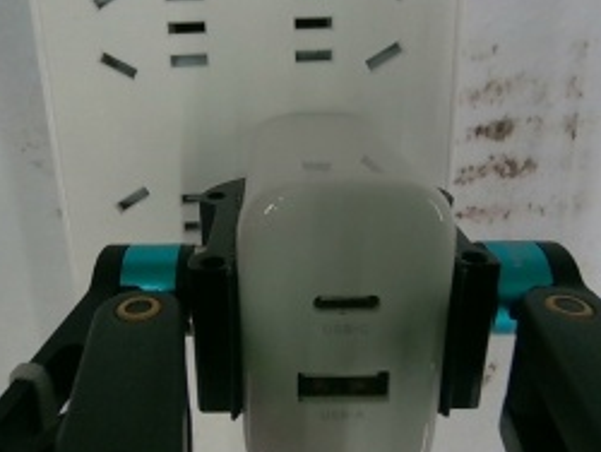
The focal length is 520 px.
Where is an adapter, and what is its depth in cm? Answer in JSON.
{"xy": [347, 224], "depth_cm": 7.1}
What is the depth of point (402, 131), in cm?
11.0
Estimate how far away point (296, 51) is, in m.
0.105
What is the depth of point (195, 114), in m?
0.109
